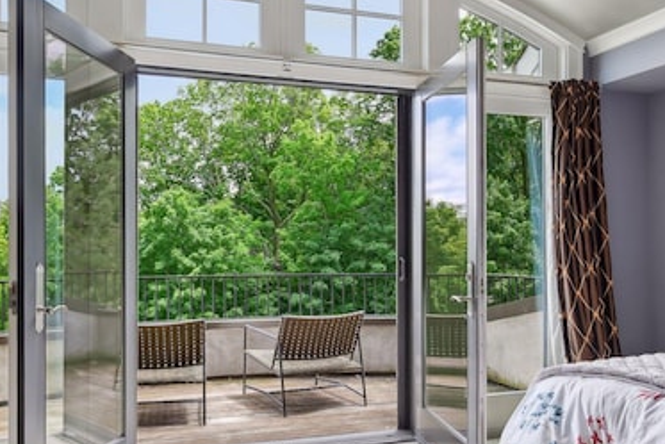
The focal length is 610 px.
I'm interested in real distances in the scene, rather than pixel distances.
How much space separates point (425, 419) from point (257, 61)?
7.36 feet

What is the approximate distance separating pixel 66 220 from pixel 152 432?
196cm

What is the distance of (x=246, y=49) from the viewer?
11.2 feet

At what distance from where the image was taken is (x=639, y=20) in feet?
12.5

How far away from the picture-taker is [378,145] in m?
8.42

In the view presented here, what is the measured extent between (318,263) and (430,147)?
15.0ft

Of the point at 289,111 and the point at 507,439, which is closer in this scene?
the point at 507,439

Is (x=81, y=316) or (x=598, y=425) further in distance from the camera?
(x=81, y=316)

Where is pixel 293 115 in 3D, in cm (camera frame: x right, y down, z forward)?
(-55, -144, 833)

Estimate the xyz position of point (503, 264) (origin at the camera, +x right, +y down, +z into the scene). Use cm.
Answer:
(118, 30, 435)

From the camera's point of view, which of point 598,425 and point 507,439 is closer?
point 598,425

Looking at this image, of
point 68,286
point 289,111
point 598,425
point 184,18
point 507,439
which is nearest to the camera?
point 598,425

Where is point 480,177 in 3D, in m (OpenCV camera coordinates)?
(0.67, -0.20, 2.87)

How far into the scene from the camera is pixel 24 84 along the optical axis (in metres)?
2.22

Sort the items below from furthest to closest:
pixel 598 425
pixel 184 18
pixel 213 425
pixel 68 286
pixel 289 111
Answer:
1. pixel 289 111
2. pixel 213 425
3. pixel 184 18
4. pixel 68 286
5. pixel 598 425

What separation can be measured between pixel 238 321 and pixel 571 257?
3.19 meters

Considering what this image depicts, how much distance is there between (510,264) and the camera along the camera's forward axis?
4.30 meters

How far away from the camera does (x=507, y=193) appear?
169 inches

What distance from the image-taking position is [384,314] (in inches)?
256

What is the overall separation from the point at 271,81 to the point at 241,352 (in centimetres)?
310

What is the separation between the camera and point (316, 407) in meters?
4.66

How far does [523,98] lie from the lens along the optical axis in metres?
3.99

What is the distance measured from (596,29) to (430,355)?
2.32 metres
